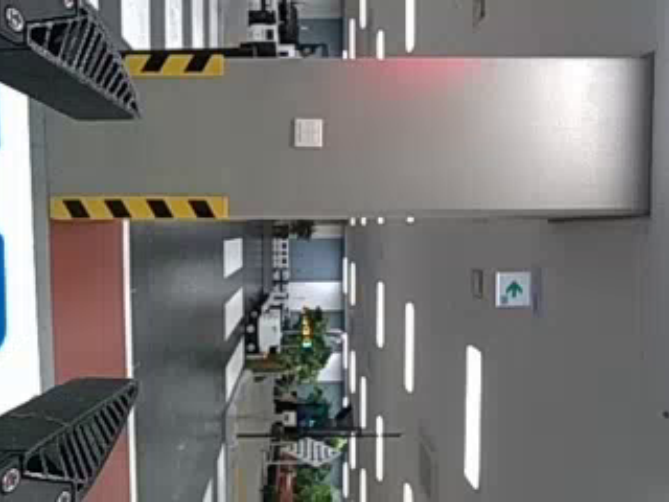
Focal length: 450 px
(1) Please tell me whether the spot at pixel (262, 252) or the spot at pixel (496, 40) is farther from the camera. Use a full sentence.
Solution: Of the pair the spot at pixel (262, 252) and the spot at pixel (496, 40), the one farther out is the spot at pixel (262, 252).
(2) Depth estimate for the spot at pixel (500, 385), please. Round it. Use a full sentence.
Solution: The spot at pixel (500, 385) appears at a camera distance of 3.6 meters.
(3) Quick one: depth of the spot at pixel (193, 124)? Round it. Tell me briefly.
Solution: The spot at pixel (193, 124) sits 1.9 meters from the camera.
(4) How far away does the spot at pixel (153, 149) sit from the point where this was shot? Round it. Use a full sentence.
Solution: The distance from the camera to the spot at pixel (153, 149) is 1.9 meters.
